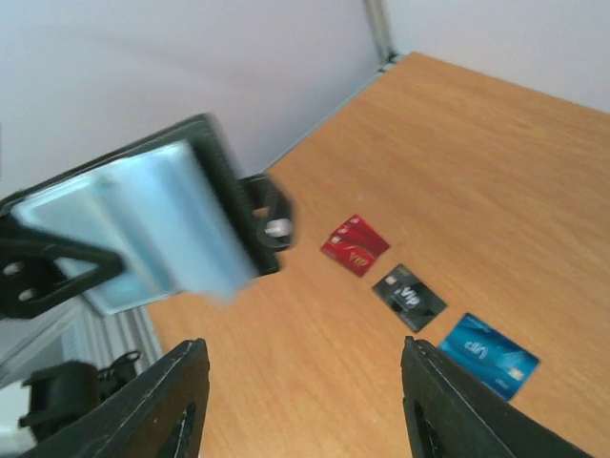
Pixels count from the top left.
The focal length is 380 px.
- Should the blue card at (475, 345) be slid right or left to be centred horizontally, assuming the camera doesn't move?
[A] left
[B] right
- A
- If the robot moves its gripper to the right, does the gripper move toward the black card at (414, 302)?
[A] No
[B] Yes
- B
